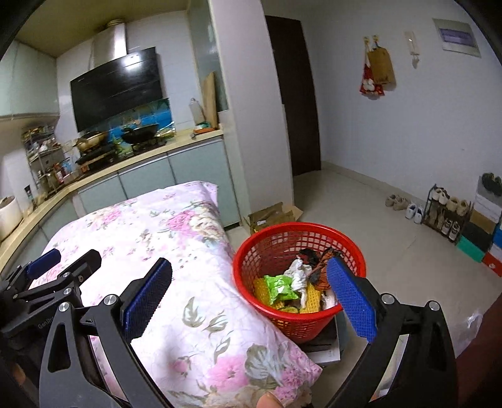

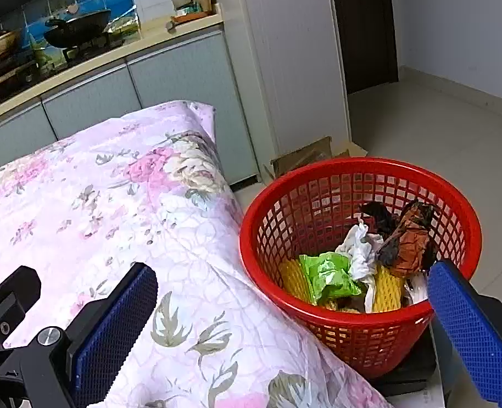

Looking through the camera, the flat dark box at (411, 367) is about 35.6 cm away.
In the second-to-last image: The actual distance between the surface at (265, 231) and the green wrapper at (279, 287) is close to 10.5 cm.
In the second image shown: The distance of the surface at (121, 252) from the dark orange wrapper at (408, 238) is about 25.7 cm.
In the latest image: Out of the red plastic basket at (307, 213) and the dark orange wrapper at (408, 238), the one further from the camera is the red plastic basket.
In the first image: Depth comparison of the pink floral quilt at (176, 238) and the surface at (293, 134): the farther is the surface at (293, 134).
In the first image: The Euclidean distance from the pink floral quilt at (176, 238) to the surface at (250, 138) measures 81.7 cm.
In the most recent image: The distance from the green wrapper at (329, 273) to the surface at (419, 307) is 12.9 cm.
